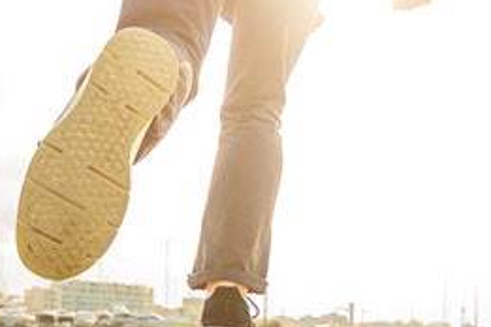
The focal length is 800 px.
(1) Can you tell me whether the point at (76, 177) or the point at (187, 17) is closer to the camera?
Solution: point at (76, 177)
(2) Find the distance between the white sneaker @ (93, 156) and the camera. Measure in millimeters. No need to be exact. Number only.
Solution: 760
(3) Looking at this photo, what's the depth of the point at (219, 301), in millimeters? No need to be exact. Number only.
Solution: 841
(4) I need the actual distance from the point at (76, 177) to the white sneaker @ (93, 156), not the on-screen one. Measure in millimeters. No need to be exact. Number only.
Solution: 26
(5) What is the distance between the camera and the point at (108, 113), in millimeters? No need to be exact. Number only.
Solution: 772
(6) Distance between the point at (219, 301) and the point at (187, 17) please
Measure in millimeters. No need to be exact. Number only.
Solution: 306
